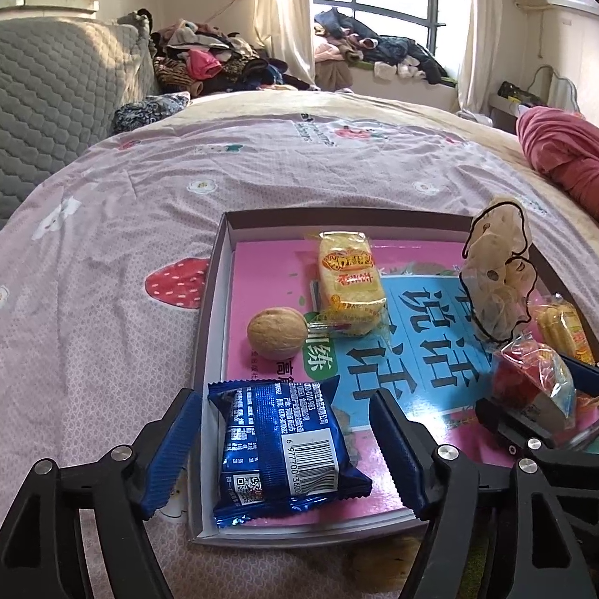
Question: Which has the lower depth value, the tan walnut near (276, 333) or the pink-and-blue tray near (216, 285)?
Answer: I'd say the tan walnut.

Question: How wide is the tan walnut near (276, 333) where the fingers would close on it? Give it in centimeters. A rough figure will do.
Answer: Roughly 3 cm.

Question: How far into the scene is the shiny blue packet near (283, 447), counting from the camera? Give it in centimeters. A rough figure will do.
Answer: The shiny blue packet near (283, 447) sits about 12 cm away.

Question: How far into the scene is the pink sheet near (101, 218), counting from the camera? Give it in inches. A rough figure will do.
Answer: 11 in or so.

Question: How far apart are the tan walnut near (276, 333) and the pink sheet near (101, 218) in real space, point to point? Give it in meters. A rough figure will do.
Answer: I get 0.27 m.

